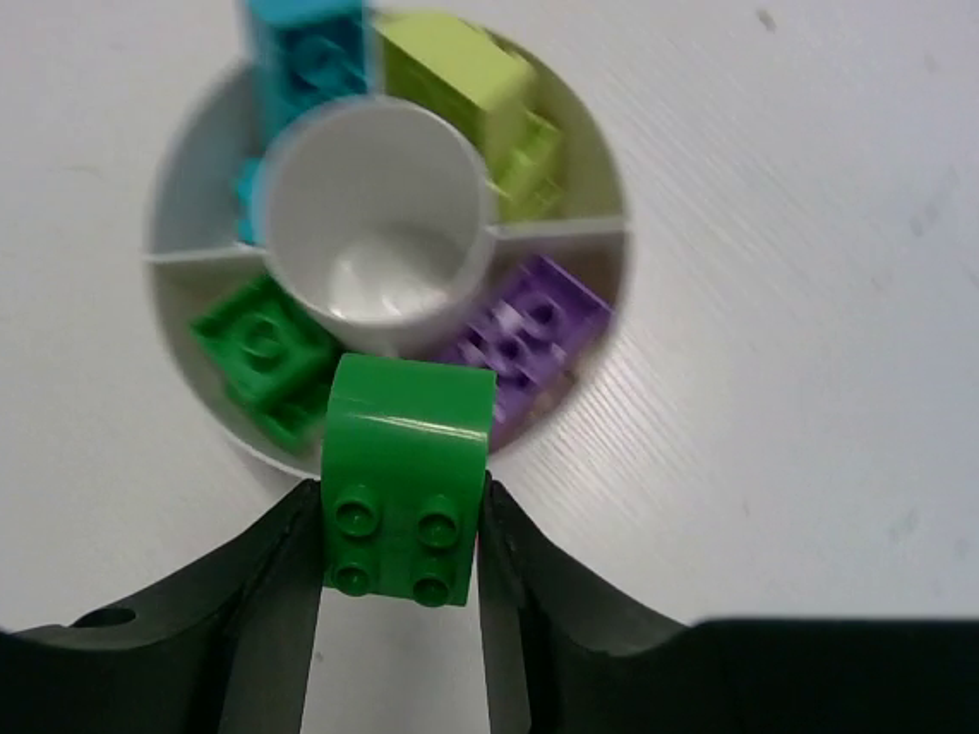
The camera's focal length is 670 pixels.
<question>Figure out the length of the green brick at pixel (408, 424). Reply in plain English.</question>
<answer>Around 1.9 in, longest side.</answer>
<question>Which is closer to where the photo was taken from, the central cup at pixel (374, 210) or the green brick at pixel (408, 424)? Reply in plain English.</question>
<answer>Looks like the green brick.</answer>
<question>How wide is the green brick at pixel (408, 424), for grasping purposes? Reply in plain English.</question>
<answer>Just about 1.2 in.</answer>
<question>So how far away from us is the purple brick at pixel (527, 335) in this picture? Reply in plain English.</question>
<answer>Depth: 8.3 in.</answer>
